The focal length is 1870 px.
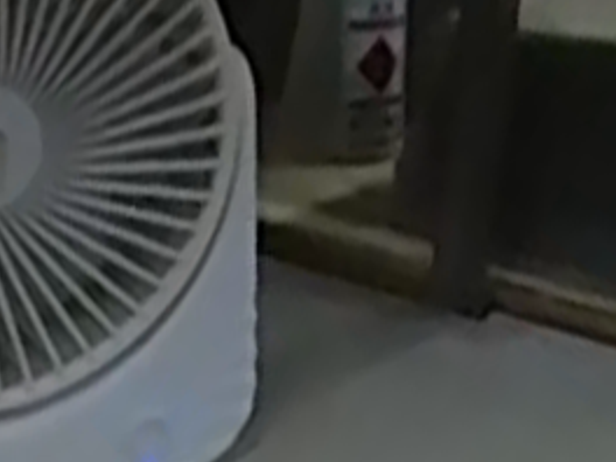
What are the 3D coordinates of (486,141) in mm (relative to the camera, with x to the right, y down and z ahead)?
(74, -37, 776)

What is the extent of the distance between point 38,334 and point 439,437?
0.153 meters

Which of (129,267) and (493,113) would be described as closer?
(129,267)

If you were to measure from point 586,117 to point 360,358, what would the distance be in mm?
199

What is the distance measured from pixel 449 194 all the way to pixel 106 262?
0.261m

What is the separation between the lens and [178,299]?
0.595m

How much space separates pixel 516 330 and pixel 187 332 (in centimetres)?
19.8

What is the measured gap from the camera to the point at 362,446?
0.639 meters

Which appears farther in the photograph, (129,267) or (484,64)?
(484,64)

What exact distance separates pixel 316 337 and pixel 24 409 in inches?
6.41

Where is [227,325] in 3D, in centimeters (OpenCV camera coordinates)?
(-2.6, 3.1, 60.9)

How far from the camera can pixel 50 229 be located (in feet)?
1.873

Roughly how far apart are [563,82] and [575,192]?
0.050 m

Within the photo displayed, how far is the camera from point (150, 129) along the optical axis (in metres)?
0.585

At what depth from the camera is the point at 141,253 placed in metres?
0.591

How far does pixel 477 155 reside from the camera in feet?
2.531

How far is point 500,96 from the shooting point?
0.750 m

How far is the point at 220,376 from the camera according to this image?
0.611 metres

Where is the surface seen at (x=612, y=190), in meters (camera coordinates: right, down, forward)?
(0.137, -0.018, 0.845)

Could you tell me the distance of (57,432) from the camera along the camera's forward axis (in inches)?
23.14
